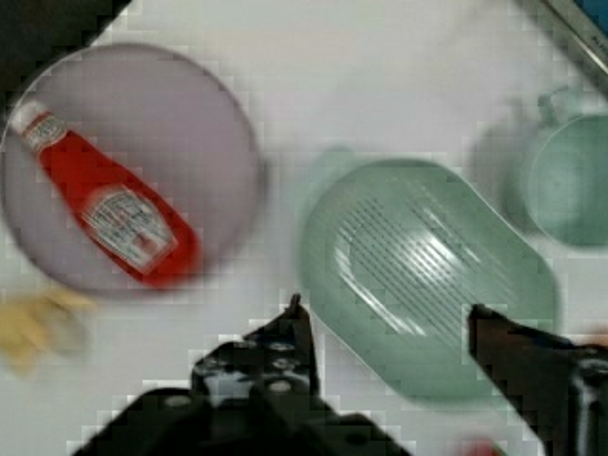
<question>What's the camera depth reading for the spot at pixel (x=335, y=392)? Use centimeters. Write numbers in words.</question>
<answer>Fifty-nine centimetres.</answer>
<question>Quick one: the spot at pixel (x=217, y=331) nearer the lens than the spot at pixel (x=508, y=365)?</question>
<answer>Nope.</answer>
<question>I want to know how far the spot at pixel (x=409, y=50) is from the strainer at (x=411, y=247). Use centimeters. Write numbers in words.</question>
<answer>Twenty centimetres.</answer>
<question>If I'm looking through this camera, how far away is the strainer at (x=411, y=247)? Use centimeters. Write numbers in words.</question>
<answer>Fifty-six centimetres.</answer>
